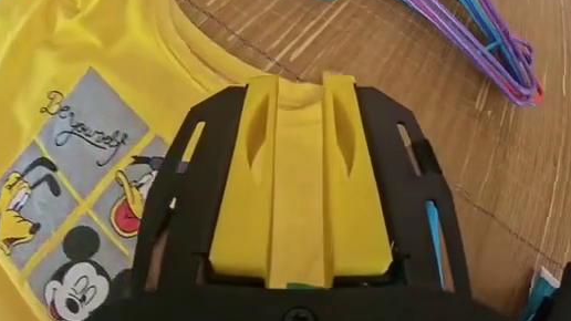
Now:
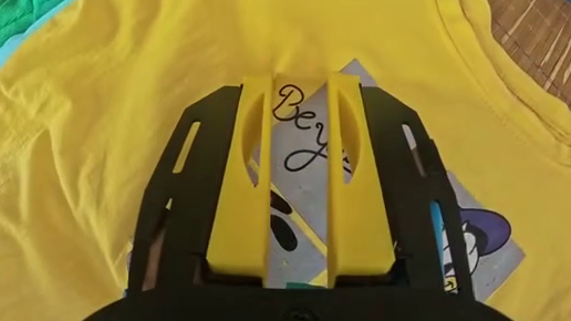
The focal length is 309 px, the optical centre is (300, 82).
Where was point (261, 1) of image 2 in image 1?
[46, 46]
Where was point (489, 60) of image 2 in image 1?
[204, 56]
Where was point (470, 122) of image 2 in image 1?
[178, 101]
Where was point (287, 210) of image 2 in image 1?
[54, 170]
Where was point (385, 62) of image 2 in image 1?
[116, 70]
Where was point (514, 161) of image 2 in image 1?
hidden
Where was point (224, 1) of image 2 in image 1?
[26, 49]
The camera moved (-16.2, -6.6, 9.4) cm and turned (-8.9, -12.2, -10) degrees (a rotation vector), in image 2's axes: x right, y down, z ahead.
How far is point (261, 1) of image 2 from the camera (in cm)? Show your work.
In image 1: (46, 46)
Lens distortion: too large to triangulate
Estimated depth ≈ 19.3 cm
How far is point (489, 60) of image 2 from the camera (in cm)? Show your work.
In image 1: (204, 56)
Lens distortion: too large to triangulate
Estimated depth ≈ 20.6 cm
